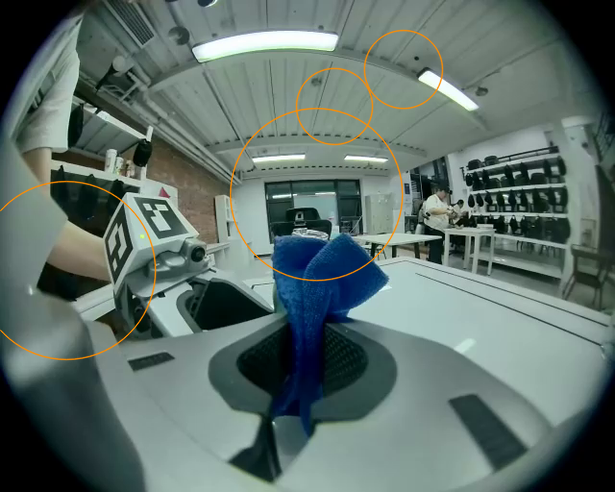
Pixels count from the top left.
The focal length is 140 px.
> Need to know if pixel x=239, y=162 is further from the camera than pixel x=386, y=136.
yep
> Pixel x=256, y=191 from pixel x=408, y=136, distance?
roughly 4.44 m
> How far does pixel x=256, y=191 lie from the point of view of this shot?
roughly 4.32 m
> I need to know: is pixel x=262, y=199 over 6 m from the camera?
nope
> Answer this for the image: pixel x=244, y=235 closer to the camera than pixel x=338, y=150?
nope
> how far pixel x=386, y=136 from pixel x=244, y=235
roughly 4.78 m
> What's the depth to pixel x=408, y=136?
roughly 2.48 m
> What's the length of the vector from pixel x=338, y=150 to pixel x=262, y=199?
roughly 2.65 m
